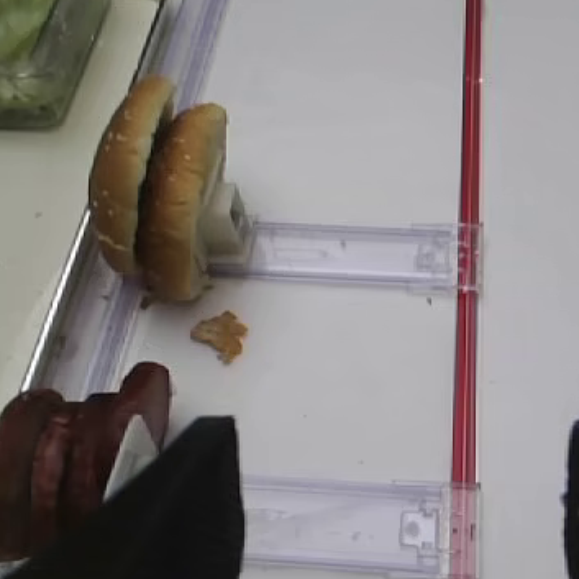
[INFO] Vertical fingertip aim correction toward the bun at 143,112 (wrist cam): up
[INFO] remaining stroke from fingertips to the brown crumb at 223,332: 23.7 centimeters
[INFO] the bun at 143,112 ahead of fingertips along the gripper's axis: 22.4 centimeters
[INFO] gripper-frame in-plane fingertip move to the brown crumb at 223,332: 8.3 centimeters left, 9.5 centimeters down
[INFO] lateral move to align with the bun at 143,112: 10.4 centimeters left
